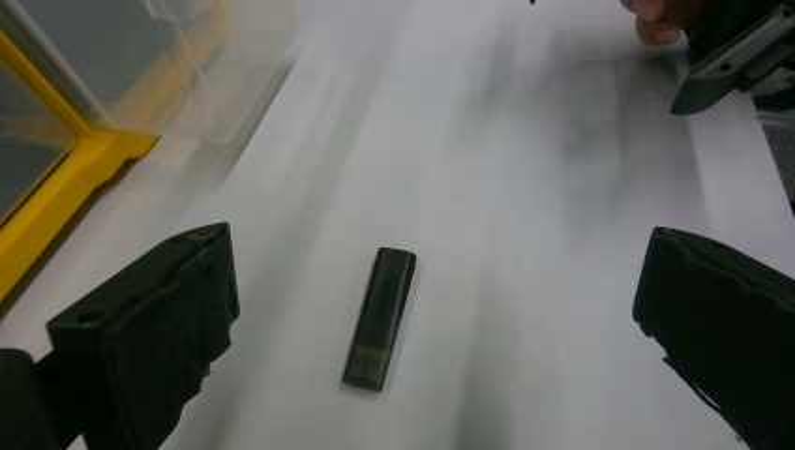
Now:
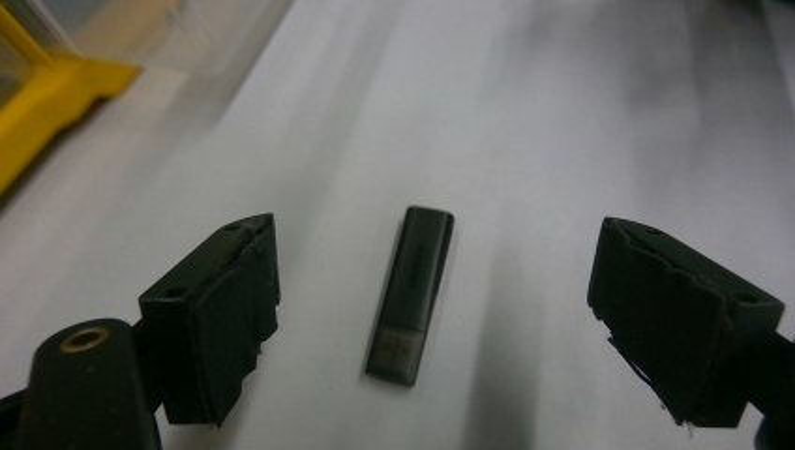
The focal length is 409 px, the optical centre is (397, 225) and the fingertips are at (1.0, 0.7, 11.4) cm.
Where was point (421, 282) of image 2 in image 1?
[388, 309]
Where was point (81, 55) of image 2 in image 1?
[115, 127]
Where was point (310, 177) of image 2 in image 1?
[301, 224]
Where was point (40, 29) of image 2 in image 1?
[84, 107]
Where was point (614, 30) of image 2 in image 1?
[555, 92]
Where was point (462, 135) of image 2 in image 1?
[427, 187]
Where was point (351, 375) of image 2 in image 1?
[333, 384]
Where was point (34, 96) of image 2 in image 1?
[78, 162]
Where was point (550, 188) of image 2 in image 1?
[498, 230]
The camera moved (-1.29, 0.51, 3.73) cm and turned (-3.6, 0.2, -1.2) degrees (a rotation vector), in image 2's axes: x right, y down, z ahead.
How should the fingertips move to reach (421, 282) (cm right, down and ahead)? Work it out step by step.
Match in image 1: (388, 309)
Lens distortion: small
With the camera's turn undone = (388, 309) rotated by (3.6, -0.2, 1.2) degrees = (385, 282)
Disparity in x = 385 - 421 = -36 px
Pixels from centre = 385 - 397 = -12 px
Depth = (focal length * move right - pixels from centre * move ahead) / disparity = (409 * (-1.29) - (-12) * 3.73) / (-36) = (-527.61 - (-44.76)) / (-36) = -482.85 / (-36) = 13.4 cm
Right of the camera = (x - centre x) * depth / focal length = (421 - 397) * 13.4 / 409 = 0.8 cm
Down from the camera = (y - centre y) * depth / focal length = (282 - 225) * 13.4 / 409 = 1.9 cm
From the fingertips = (right, down, depth) - fingertips = (0.8, 1.9, 13.4) - (1.0, 0.7, 11.4) = (-0.2, 1.2, 2.0) cm
If I closed now, would that point be between the fingertips? no
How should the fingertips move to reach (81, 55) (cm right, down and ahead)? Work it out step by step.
Match in image 1: (115, 127)
Lens distortion: small
With the camera's turn undone = (115, 127) rotated by (3.6, -0.2, 1.2) degrees = (110, 93)
Disparity in y = 93 - 55 = 38 px
Pixels from centre = 93 - 225 = -132 px
Depth = (focal length * move down - pixels from centre * move ahead) / disparity = (409 * 0.51 - (-132) * 3.73) / 38 = (208.59 - (-492.36)) / 38 = 700.95 / 38 = 18.4 cm
Right of the camera ≈ -14.4 cm
Down from the camera ≈ -7.8 cm
From the fingertips = (right, down, depth) - fingertips = (-14.4, -7.8, 18.4) - (1.0, 0.7, 11.4) = (-15.4, -8.5, 7.0) cm
If I closed now, would that point be between the fingertips? no
